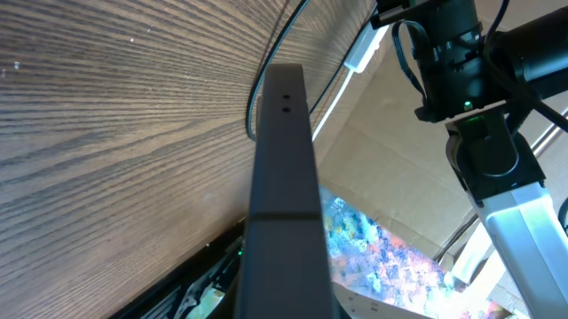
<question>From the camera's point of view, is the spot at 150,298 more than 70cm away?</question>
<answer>no</answer>
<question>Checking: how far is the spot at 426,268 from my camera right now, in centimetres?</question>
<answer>86.1cm</answer>
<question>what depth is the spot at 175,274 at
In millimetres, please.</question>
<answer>335mm</answer>
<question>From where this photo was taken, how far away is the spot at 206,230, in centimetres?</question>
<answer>35.0cm</answer>
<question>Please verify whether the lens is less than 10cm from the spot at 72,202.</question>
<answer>no</answer>
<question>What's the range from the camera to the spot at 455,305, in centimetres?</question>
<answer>84.9cm</answer>
